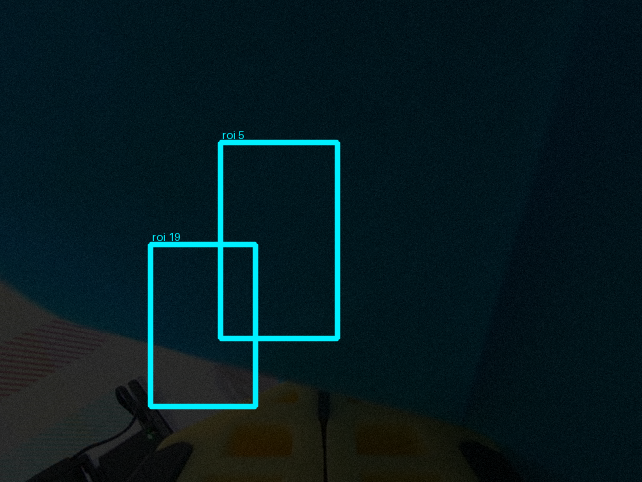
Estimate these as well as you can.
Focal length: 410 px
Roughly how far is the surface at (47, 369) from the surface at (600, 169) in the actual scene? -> 784 millimetres
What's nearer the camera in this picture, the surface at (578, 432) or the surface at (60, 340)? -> The surface at (578, 432)
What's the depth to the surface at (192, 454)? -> 60 millimetres
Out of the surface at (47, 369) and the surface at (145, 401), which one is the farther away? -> The surface at (47, 369)
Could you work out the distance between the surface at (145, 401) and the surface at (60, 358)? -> 284 millimetres
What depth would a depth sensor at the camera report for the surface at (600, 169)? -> 39 millimetres
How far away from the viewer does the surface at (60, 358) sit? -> 649 millimetres
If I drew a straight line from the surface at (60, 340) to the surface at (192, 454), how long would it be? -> 715 millimetres
